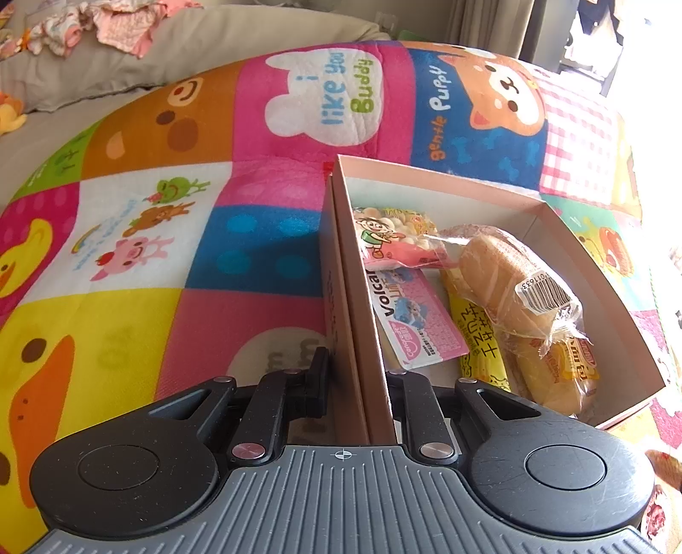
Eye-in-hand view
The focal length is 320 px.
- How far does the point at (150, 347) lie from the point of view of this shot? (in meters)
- That's 0.147 meters.
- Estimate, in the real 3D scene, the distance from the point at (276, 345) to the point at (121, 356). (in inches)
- approx 3.5 inches
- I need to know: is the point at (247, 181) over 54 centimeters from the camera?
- No.
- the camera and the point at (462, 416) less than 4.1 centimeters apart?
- No.
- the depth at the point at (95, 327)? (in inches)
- Estimated at 5.9 inches.
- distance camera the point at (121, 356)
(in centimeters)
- Maybe 14.0 centimeters.
